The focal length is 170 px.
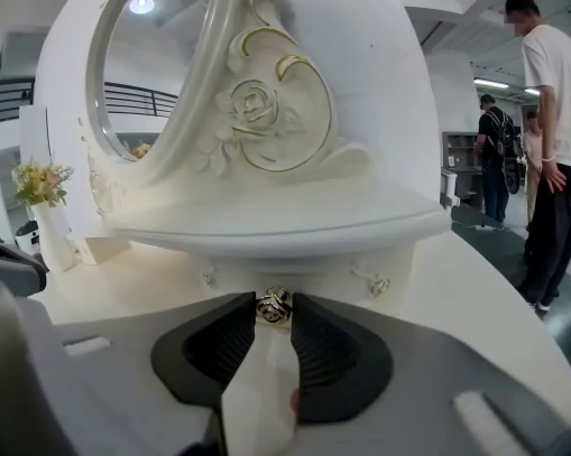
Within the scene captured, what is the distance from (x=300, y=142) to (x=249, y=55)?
0.421 feet

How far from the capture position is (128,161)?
0.268m

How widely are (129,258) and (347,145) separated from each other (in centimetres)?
47.2

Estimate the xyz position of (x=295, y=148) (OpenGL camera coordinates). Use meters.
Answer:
(0.012, 0.091, -0.181)

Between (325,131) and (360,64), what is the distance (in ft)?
0.384

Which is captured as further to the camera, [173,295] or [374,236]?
[173,295]

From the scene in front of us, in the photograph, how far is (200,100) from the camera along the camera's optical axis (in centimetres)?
16.9

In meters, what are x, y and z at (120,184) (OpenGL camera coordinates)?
(-0.378, 0.093, -0.283)

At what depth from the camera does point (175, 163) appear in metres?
0.224

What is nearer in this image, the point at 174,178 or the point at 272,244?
the point at 272,244

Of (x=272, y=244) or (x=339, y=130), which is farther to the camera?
(x=339, y=130)

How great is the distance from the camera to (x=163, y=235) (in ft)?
0.374

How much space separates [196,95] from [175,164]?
111mm

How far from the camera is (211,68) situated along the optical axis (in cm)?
14.8

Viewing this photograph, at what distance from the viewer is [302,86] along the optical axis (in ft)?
0.489

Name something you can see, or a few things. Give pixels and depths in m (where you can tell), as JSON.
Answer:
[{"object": "white shirt", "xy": [558, 66]}, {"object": "small metal knob", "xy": [274, 307], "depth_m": 0.106}, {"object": "drawer", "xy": [314, 271]}]

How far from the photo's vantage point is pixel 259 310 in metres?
0.106

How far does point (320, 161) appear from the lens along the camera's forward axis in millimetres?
183
